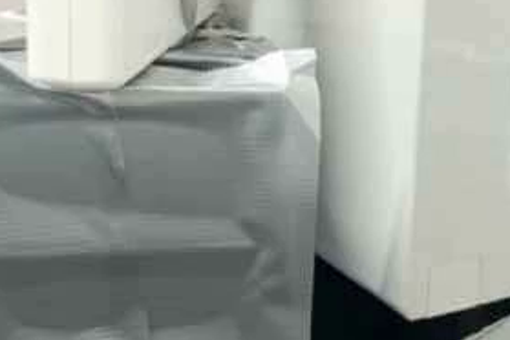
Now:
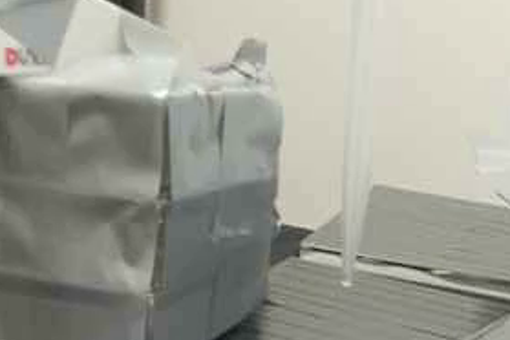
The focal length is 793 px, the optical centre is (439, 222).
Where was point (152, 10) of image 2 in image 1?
out of view
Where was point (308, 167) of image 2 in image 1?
out of view
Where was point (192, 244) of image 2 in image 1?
out of view
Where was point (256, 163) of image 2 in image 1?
out of view
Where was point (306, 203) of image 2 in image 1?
out of view
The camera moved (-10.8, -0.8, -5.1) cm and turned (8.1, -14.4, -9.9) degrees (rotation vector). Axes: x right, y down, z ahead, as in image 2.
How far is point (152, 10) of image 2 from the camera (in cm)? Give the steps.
Match in image 1: out of view, so can't triangulate
Depth ≈ 119.9 cm
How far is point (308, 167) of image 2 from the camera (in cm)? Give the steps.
Match in image 1: out of view, so can't triangulate
Depth ≈ 118.1 cm
